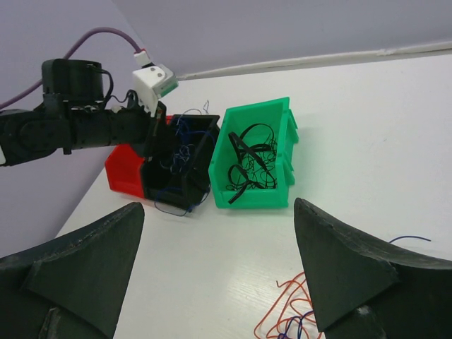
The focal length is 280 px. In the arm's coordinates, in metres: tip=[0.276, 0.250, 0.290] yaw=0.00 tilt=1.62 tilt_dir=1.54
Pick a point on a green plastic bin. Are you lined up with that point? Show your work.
Green plastic bin: pixel (273, 113)
Where the gripper would land if it went straight down: (325, 326)
Error right in the image ≈ 0.005 m, ignoring height (the point only appears left of the landing spot because of the viewpoint)
Error up in the image ≈ 0.317 m
Image right, in the arm's axes = (cos(yaw), sin(yaw)) = (cos(0.00), sin(0.00)) = (1.000, 0.000)
Image up, in the arm's axes = (-sin(yaw), cos(yaw)) = (0.000, 1.000)
Move = error right * image right + error up * image up = 0.005 * (1.000, 0.000) + 0.317 * (0.000, 1.000) = (0.005, 0.317) m
Goal = tip + move = (0.276, 0.250) + (0.005, 0.317) = (0.281, 0.567) m
Distance to move = sqrt(0.005^2 + 0.317^2) = 0.317 m
Lined up (within 0.02 m)? 0.317 >= 0.02, so no
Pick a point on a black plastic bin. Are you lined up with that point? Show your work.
Black plastic bin: pixel (184, 197)
Where the gripper would land if it went straight down: (325, 326)
Error right in the image ≈ -0.175 m
Error up in the image ≈ 0.208 m
Image right, in the arm's axes = (cos(yaw), sin(yaw)) = (cos(0.00), sin(0.00)) = (1.000, 0.000)
Image up, in the arm's axes = (-sin(yaw), cos(yaw)) = (0.000, 1.000)
Move = error right * image right + error up * image up = -0.175 * (1.000, 0.000) + 0.208 * (0.000, 1.000) = (-0.175, 0.208) m
Goal = tip + move = (0.276, 0.250) + (-0.175, 0.208) = (0.101, 0.458) m
Distance to move = sqrt((-0.175)^2 + 0.208^2) = 0.272 m
Lined up (within 0.02 m)? 0.272 >= 0.02, so no
